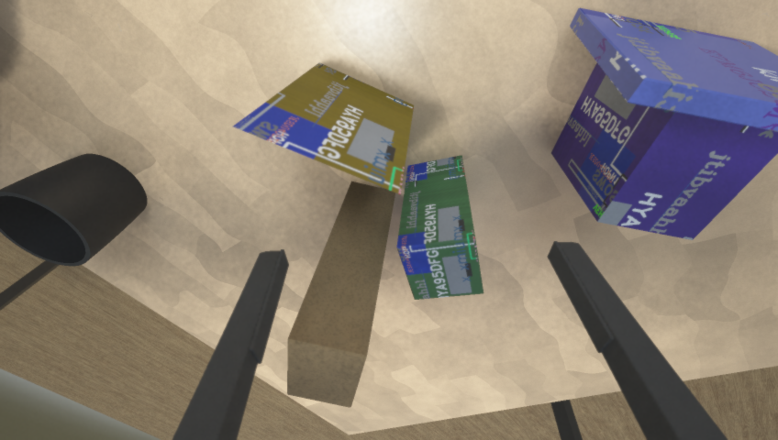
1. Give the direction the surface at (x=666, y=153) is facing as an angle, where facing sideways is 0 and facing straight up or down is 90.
90 degrees.
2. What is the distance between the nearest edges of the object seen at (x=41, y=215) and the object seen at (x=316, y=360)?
15 centimeters.
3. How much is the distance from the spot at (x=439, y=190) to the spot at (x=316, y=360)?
10 centimeters.
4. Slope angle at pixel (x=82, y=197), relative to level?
88 degrees.
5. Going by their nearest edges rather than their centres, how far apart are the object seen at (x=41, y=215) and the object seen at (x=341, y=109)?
13 centimeters.
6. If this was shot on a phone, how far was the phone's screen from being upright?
53 degrees.
